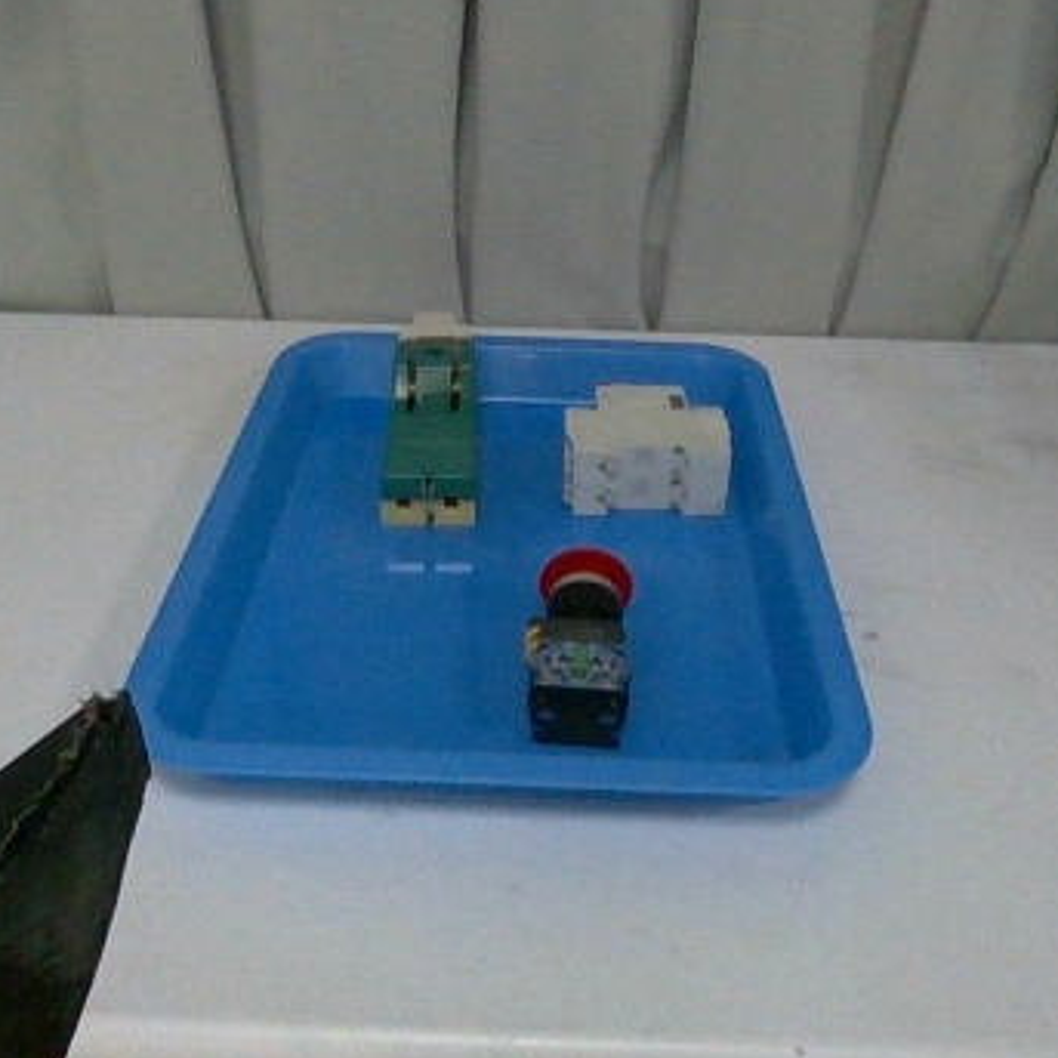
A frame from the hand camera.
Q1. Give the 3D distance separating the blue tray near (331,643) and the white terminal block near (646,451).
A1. Just about 17.3 centimetres.

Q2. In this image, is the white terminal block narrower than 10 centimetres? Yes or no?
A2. yes

